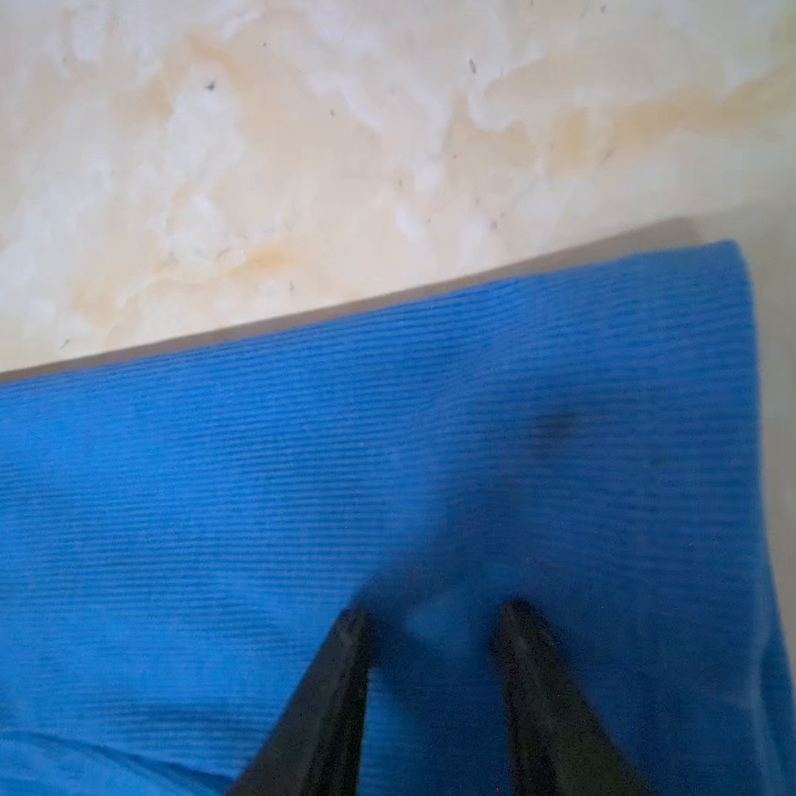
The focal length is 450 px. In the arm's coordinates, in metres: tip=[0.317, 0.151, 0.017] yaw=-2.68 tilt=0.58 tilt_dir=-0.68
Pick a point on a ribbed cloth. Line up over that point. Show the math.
Ribbed cloth: at (270, 482)
Going straight down, the gripper lands at: (426, 643)
Error right in the picture ≈ -0.037 m
Error up in the picture ≈ 0.031 m
Picture right, in the arm's axes = (cos(yaw), sin(yaw)) = (cos(-2.68), sin(-2.68)) = (-0.895, -0.445)
Picture up, in the arm's axes = (-sin(yaw), cos(yaw)) = (0.445, -0.895)
Move = error right × picture right + error up × picture up = -0.037 × (-0.895, -0.445) + 0.031 × (0.445, -0.895) = (0.047, -0.011) m
Target = tip + move = (0.317, 0.151) + (0.047, -0.011) = (0.364, 0.140) m
Distance to move = √(0.047² + (-0.011)²) = 0.048 m
Lined up already (within 0.02 m)? 0.048 ≥ 0.02, so no
